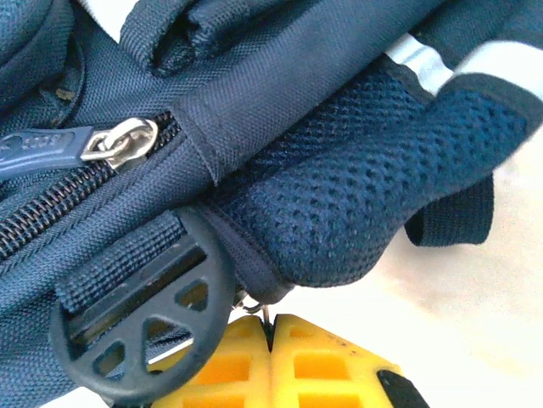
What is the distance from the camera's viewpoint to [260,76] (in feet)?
0.25

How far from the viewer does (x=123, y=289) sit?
0.209 ft

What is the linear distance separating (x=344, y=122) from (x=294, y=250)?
37 mm

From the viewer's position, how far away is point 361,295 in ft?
0.51

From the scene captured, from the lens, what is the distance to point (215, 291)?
0.06 metres

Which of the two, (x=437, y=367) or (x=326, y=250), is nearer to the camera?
(x=326, y=250)

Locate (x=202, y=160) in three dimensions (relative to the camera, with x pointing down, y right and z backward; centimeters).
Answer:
(-1.1, -1.5, -7.5)

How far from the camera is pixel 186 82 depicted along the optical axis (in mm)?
80

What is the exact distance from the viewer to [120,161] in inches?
3.02

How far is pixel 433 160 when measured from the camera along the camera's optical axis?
7.5 cm

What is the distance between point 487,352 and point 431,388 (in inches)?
1.09

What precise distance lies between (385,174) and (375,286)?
3.74 inches

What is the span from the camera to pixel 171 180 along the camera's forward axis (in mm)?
74

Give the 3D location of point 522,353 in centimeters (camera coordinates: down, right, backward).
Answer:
(5.8, 10.1, -13.2)

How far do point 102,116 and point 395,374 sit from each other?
0.285ft

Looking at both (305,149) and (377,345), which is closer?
(305,149)

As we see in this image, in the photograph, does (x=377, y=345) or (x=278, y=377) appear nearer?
(x=278, y=377)
